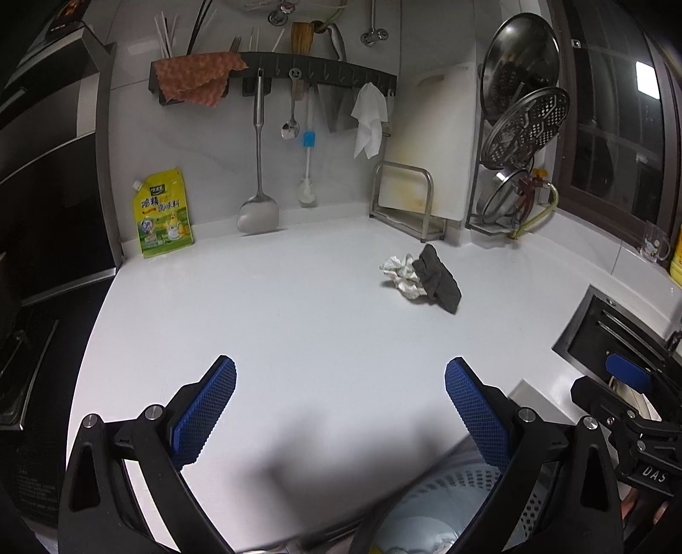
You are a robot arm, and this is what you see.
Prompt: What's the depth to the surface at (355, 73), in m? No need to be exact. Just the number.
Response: 0.47

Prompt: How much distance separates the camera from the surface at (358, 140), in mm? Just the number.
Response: 557

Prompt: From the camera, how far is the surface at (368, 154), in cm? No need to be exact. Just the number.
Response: 57

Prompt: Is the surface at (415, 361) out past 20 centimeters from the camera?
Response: yes

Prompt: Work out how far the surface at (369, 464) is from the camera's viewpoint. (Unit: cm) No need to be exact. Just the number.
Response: 17

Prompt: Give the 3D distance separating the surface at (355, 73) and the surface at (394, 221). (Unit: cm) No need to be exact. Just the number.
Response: 40

